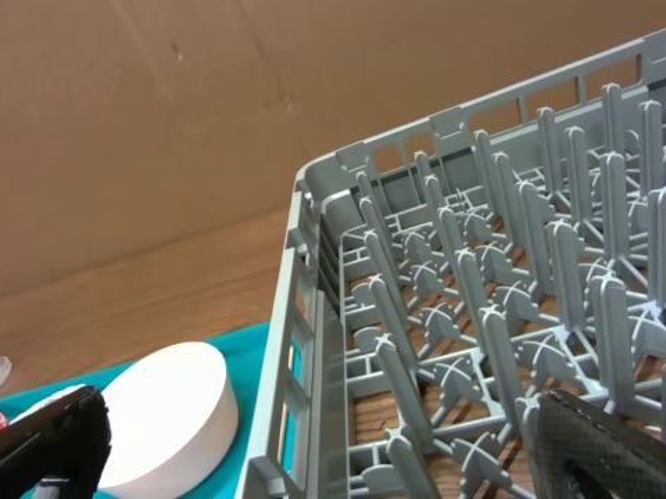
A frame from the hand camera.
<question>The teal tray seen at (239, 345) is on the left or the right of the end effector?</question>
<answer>left</answer>
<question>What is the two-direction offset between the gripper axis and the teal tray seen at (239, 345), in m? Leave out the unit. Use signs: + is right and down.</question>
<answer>(-0.076, 0.179)</answer>
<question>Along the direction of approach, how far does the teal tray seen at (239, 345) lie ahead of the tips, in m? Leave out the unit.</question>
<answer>0.261</answer>
